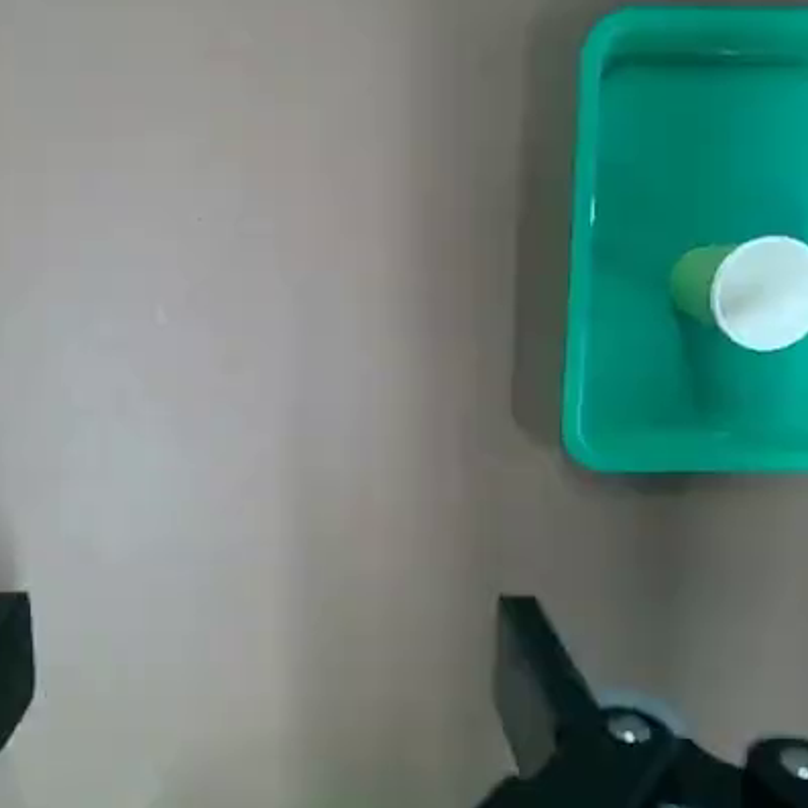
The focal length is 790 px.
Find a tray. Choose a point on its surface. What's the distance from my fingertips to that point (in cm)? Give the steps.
Where the fingertips would meet: pixel (269, 607), depth ≈ 15.6 cm
Tray: pixel (631, 424), depth ≈ 61.8 cm
Forward = object depth − fingertip depth = 61.8 − 15.6 = 46.2 cm
Right of the fingertips ≈ 26.0 cm
Down from the fingertips ≈ 0.7 cm
Total distance = √(forward² + right² + down²) = √(46.2² + 26.0² + 0.7²) = 53.0 cm
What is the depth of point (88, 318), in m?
0.602
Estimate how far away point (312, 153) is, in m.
0.583
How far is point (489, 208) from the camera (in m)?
0.590
